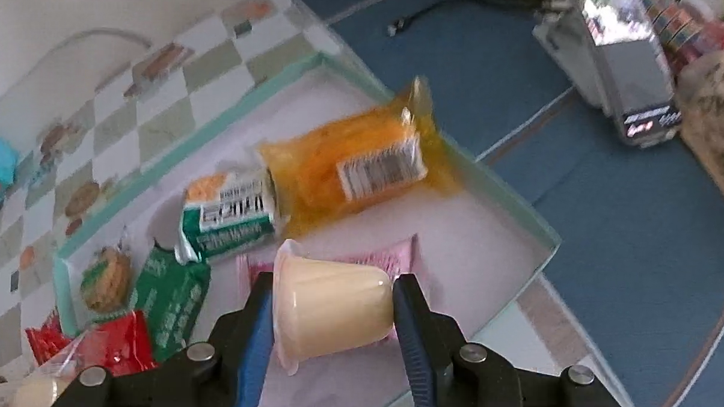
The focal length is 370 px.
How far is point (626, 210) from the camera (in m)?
0.191
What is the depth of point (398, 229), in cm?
22.4
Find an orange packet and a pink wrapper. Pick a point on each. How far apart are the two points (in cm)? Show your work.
Orange packet: at (356, 165), depth ≈ 20.7 cm
Pink wrapper: at (386, 258), depth ≈ 19.1 cm
Difference in the image plane ≈ 5.2 cm
Depth difference = 20.7 − 19.1 = 1.6 cm
Straight-line distance = √(difference in the image plane² + depth difference²) = √(5.2² + 1.6²) = 5.4 cm
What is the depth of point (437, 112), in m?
0.268
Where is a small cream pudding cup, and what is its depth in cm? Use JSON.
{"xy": [332, 306], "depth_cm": 11.3}
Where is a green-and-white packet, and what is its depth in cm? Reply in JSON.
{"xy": [230, 219], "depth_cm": 21.9}
